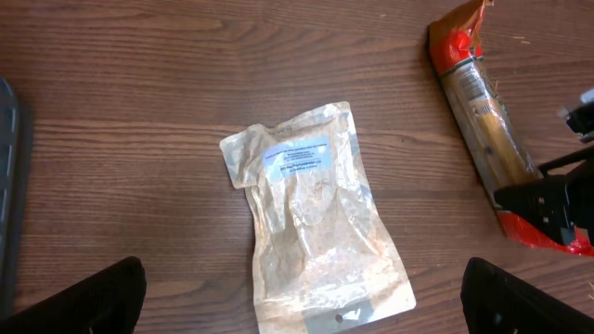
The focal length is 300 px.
Q1. is it lined up with the label at (300, 156) within 2.2 centimeters or not
A1. No

Q2. Along the gripper's pointing direction, how far is the fingertip plane from the label at (300, 156), in centimeters? Reply in plain English.
A2. 21.0 centimeters in the pointing direction.

Q3. What move in the plane perpendicular to the gripper's axis makes the tool tip face the black barcode at (469, 77) head-on, in centimeters? Reply in plain English.
A3. Shift it 19.5 centimeters to the right and 1.5 centimeters up.

Q4. Depth of the black barcode at (469, 77) from the viewer, in centimeters? Reply in plain English.
A4. It's 34.1 centimeters away.

